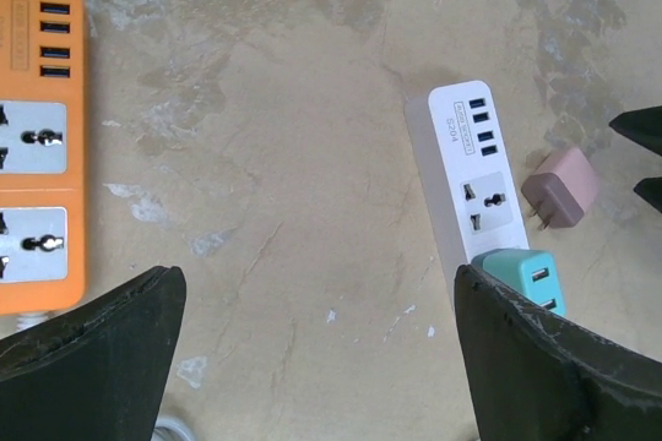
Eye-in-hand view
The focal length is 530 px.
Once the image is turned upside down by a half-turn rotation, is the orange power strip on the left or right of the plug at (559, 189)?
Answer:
right
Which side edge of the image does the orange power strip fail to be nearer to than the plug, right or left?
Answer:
right
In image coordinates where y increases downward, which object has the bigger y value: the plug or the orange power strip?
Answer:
the plug
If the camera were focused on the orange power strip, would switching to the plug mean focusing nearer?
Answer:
no
